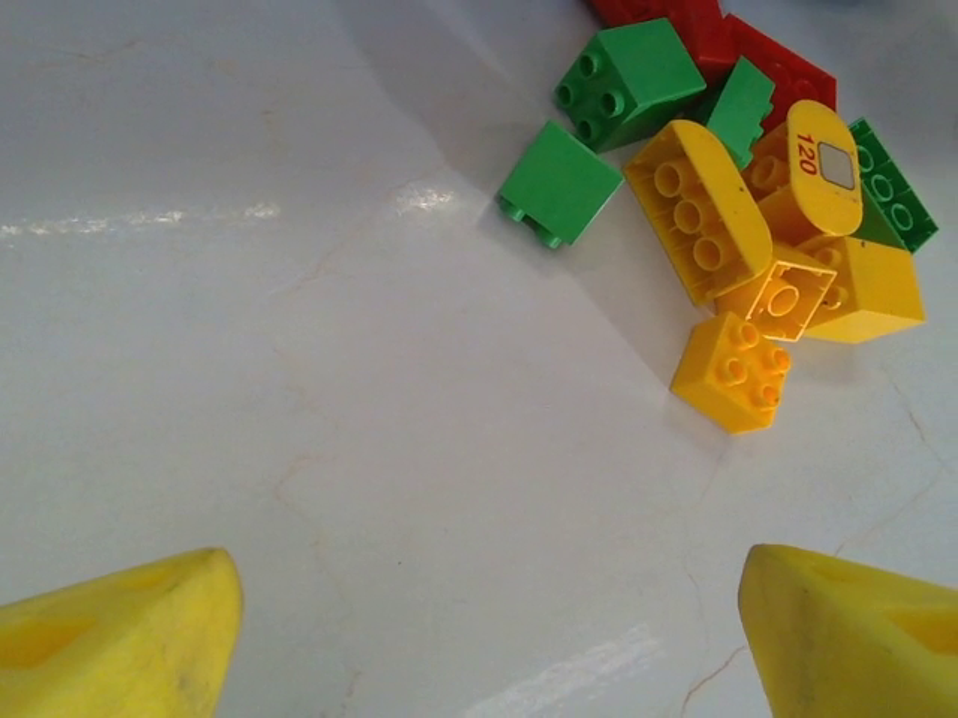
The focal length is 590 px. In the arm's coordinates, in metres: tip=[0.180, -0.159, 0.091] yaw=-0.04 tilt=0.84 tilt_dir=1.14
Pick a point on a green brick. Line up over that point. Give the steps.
Green brick: at (633, 78)
Going straight down, the gripper lands at: (378, 566)
Offset right in the image ≈ 0.077 m
Offset up in the image ≈ 0.163 m
Image right, in the arm's axes = (cos(yaw), sin(yaw)) = (cos(-0.04), sin(-0.04)) = (0.999, -0.040)
Image up, in the arm's axes = (-sin(yaw), cos(yaw)) = (0.040, 0.999)
Move = offset right × image right + offset up × image up = 0.077 × (0.999, -0.040) + 0.163 × (0.040, 0.999) = (0.083, 0.160) m
New position = tip + move = (0.180, -0.159) + (0.083, 0.160) = (0.263, 0.001) m
Distance to move = √(0.083² + 0.160²) = 0.180 m
Already lined up (within 0.02 m)? 0.180 ≥ 0.02, so no
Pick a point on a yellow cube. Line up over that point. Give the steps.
Yellow cube: at (686, 183)
Going straight down, the gripper lands at: (378, 566)
Offset right in the image ≈ 0.103 m
Offset up in the image ≈ 0.132 m
Image right, in the arm's axes = (cos(yaw), sin(yaw)) = (cos(-0.04), sin(-0.04)) = (0.999, -0.040)
Image up, in the arm's axes = (-sin(yaw), cos(yaw)) = (0.040, 0.999)
Move = offset right × image right + offset up × image up = 0.103 × (0.999, -0.040) + 0.132 × (0.040, 0.999) = (0.108, 0.128) m
New position = tip + move = (0.180, -0.159) + (0.108, 0.128) = (0.288, -0.031) m
Distance to move = √(0.108² + 0.128²) = 0.167 m
Already lined up (within 0.02 m)? 0.167 ≥ 0.02, so no
